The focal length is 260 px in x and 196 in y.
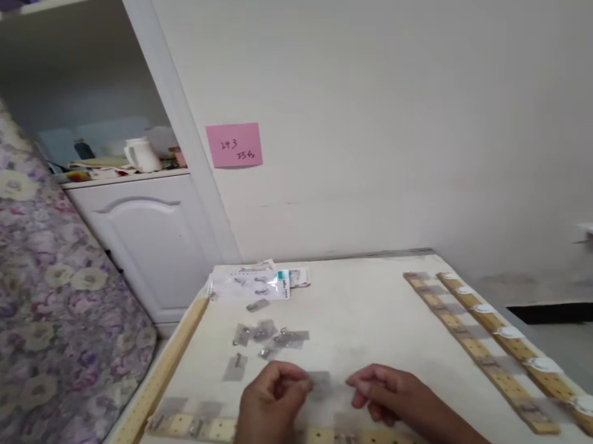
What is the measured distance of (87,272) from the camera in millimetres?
797

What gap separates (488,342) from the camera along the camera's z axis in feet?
1.57

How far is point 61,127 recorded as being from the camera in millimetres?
988

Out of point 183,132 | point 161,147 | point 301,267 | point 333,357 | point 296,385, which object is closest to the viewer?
point 296,385

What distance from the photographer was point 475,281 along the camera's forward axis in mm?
935

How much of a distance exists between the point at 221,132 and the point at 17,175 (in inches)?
22.05

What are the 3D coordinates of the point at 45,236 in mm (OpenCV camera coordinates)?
(-723, 55, 717)

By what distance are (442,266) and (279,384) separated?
0.58 m

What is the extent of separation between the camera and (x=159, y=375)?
45.5 cm

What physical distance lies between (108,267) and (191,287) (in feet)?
0.94

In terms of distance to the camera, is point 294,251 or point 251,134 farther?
point 294,251

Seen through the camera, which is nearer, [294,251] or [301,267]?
[301,267]

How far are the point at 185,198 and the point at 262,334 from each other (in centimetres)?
53.3

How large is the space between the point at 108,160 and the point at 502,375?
1.11 meters

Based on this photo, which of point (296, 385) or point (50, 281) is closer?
point (296, 385)

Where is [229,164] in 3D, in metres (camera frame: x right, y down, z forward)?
(-0.186, -0.210, 0.720)

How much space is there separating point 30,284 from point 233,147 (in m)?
0.76

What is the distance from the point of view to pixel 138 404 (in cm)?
40.7

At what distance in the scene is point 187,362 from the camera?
0.49 metres

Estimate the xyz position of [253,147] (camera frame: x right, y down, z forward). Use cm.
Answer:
(-11.6, -26.1, 69.7)

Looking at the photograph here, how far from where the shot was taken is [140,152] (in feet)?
2.56

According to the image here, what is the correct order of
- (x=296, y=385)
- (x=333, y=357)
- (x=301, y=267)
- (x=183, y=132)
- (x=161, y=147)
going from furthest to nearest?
(x=161, y=147) → (x=301, y=267) → (x=183, y=132) → (x=333, y=357) → (x=296, y=385)

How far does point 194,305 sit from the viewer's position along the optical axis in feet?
2.12
